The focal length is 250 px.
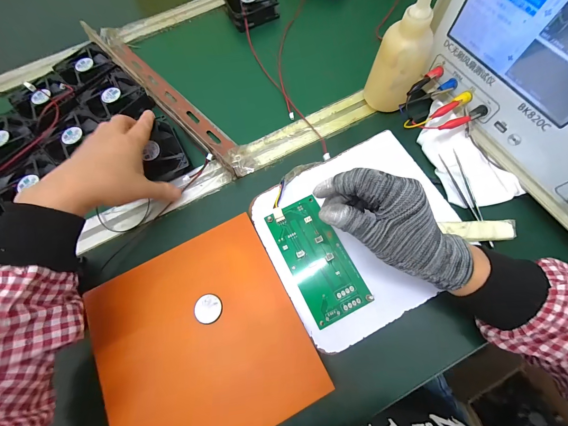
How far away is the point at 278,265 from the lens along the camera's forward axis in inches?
11.13

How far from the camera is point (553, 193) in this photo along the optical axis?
0.911 ft

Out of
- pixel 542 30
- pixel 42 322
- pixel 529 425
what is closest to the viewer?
pixel 42 322

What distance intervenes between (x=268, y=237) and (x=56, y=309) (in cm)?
19.3

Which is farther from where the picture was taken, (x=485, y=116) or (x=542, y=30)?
(x=485, y=116)

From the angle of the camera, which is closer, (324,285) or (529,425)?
(324,285)

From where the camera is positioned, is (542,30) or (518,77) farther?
(518,77)

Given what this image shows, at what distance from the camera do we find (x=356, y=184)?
0.218 meters

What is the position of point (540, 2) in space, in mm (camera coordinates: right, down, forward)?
(220, -180, 217)

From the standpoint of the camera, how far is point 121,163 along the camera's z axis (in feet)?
0.846

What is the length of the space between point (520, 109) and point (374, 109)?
0.158 meters

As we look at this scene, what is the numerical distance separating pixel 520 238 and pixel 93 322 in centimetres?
48.7

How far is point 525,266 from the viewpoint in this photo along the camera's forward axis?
23.9 cm

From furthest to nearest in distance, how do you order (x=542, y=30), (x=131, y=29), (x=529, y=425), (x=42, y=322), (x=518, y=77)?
1. (x=529, y=425)
2. (x=131, y=29)
3. (x=518, y=77)
4. (x=542, y=30)
5. (x=42, y=322)

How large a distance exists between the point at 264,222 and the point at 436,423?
0.235 meters

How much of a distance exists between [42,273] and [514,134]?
471 mm

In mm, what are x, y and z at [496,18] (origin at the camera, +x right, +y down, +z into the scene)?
(210, -193, 251)

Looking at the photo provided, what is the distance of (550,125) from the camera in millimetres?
253

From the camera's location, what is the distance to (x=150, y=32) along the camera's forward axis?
0.455 m

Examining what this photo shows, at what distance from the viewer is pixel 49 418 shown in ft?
0.635

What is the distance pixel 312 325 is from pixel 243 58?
47.9 centimetres

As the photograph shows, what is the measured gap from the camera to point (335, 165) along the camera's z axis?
1.065ft

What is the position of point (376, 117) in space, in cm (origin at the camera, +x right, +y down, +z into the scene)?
(13.0, -13.5, 35.8)
